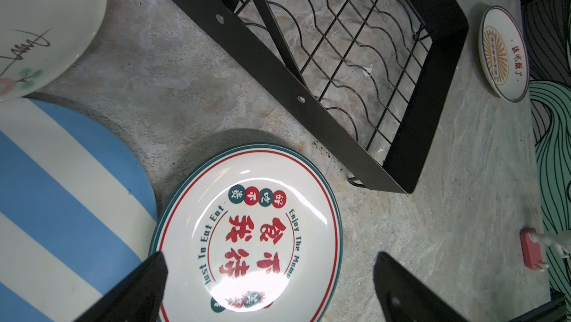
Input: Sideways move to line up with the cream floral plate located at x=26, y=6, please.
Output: The left/right gap between the gripper fingers and the cream floral plate located at x=26, y=6 measures 0.190 m to the left.
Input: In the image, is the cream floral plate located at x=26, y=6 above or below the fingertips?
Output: The cream floral plate located at x=26, y=6 appears above the fingertips in the image.
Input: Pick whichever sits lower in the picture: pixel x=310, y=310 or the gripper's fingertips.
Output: Pixel x=310, y=310 is lower in the picture.
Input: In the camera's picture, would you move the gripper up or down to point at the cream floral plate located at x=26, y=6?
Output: Pointing the TCP at the cream floral plate located at x=26, y=6 means moving it in the image up.
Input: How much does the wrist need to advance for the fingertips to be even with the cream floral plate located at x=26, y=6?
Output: The fingertips would come level with the cream floral plate located at x=26, y=6 after a forward move of 0.138 m.
